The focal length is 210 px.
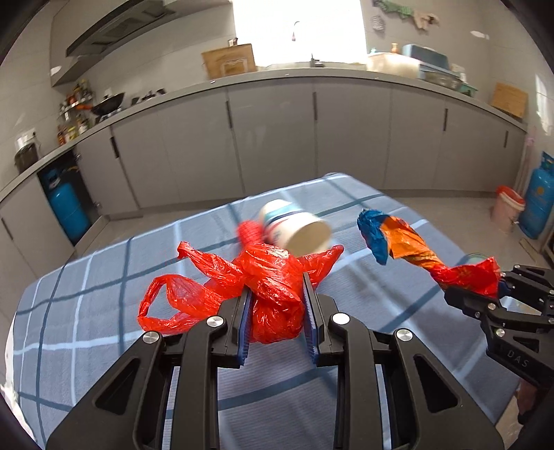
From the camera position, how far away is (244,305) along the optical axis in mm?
90

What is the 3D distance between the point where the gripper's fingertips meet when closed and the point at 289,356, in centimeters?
10.0

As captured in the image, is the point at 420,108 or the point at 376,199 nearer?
the point at 376,199

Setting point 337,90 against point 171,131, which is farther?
point 171,131

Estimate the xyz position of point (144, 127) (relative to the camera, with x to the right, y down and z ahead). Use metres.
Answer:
(-0.755, -0.580, 0.978)

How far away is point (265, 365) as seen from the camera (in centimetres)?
17.0

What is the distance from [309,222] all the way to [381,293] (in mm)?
119

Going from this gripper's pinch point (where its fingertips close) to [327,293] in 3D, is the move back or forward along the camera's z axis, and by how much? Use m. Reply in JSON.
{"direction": "forward", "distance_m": 0.099}

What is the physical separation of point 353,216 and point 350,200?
0.05 m

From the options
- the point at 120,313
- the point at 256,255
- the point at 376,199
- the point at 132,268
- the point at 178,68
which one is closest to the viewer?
the point at 256,255

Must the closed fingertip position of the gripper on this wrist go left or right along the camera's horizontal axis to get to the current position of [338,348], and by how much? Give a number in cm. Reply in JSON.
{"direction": "right", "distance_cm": 2.3}

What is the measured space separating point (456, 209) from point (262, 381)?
1587 mm

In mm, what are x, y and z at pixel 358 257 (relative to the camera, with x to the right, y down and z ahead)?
(110, 39, 264)

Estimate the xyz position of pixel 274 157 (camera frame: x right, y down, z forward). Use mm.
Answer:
(1, -374, 1104)

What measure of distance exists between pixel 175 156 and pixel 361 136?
1047 millimetres

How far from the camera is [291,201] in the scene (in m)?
0.38

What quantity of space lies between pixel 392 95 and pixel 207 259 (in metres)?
1.19

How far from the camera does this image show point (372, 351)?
5.7 centimetres

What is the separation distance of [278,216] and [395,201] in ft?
0.81

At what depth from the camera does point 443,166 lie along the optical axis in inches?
40.73

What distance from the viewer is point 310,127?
0.99 m

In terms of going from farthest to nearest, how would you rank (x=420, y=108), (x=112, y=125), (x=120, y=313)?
(x=112, y=125), (x=420, y=108), (x=120, y=313)

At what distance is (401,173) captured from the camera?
1107mm

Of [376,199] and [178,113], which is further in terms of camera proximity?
[178,113]

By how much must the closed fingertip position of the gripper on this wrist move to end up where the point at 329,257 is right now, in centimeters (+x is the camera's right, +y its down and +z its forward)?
(3.6, -1.5, 0.4)

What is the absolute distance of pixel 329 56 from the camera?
1.13 meters

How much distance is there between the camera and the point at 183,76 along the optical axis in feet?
4.03
